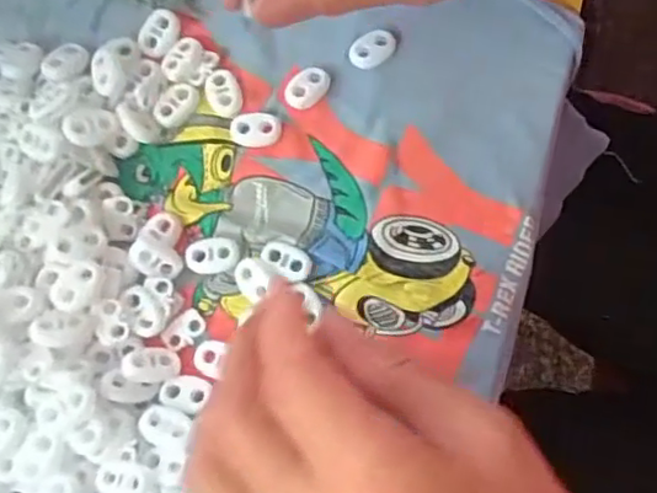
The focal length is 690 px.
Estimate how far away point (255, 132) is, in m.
0.31
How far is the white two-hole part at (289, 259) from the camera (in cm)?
30.0
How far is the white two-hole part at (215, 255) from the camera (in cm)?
30.0
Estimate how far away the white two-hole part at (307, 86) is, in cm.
31.8
